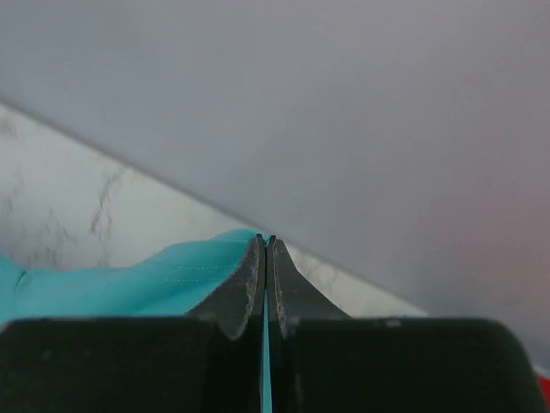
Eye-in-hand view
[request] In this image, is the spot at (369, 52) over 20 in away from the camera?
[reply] no
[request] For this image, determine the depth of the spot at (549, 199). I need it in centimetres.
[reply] 28.9
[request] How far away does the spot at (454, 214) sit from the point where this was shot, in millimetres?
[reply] 337
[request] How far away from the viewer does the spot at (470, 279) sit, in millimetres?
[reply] 387
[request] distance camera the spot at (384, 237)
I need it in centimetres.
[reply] 39.5
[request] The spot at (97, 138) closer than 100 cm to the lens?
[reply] yes
